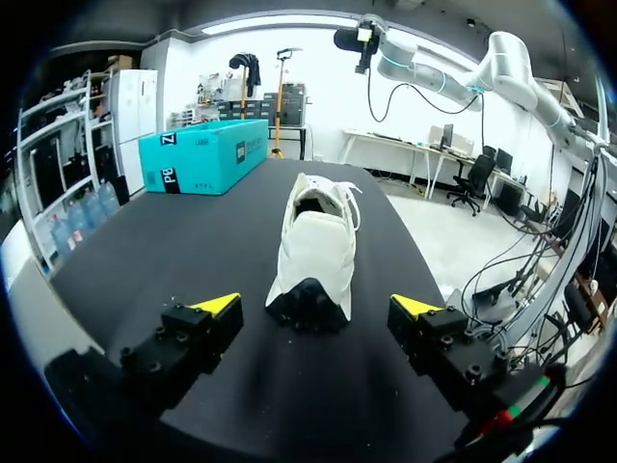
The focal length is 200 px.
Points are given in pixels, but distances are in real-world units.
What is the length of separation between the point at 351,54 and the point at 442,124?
186.2cm

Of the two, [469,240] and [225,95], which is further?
[225,95]

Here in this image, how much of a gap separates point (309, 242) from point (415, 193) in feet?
10.125

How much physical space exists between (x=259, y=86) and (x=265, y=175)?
2.612 meters

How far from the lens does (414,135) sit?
2.778 metres

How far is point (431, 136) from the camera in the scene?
2.730 m

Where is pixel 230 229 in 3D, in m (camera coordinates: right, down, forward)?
(-0.141, 0.004, 0.330)

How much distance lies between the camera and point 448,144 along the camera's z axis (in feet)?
7.679

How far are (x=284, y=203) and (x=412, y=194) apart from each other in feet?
9.177

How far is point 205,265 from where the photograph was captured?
249mm

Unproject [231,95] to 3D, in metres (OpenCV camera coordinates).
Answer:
(-1.206, -1.946, 2.388)

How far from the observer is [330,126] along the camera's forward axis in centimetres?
284.4

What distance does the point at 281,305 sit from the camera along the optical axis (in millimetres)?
182

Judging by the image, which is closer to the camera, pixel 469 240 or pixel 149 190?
pixel 149 190

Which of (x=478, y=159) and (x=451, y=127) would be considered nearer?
(x=478, y=159)

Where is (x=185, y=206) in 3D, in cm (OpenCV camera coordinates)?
(-28.3, -4.5, 38.6)

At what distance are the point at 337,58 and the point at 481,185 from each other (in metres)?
2.792

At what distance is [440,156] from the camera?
8.654 feet

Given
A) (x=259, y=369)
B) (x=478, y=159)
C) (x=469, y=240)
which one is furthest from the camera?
(x=478, y=159)

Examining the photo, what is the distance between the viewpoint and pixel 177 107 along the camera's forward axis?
7.967 ft

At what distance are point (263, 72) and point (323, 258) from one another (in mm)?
3131

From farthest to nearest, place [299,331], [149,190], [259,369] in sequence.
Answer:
[149,190], [299,331], [259,369]

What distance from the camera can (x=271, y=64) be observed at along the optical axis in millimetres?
2172
